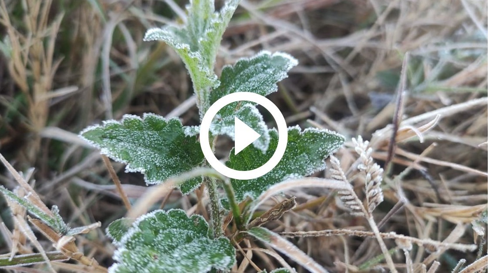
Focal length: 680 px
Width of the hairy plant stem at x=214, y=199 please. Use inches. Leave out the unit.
0.1
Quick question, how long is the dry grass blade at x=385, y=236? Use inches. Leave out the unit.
2.2
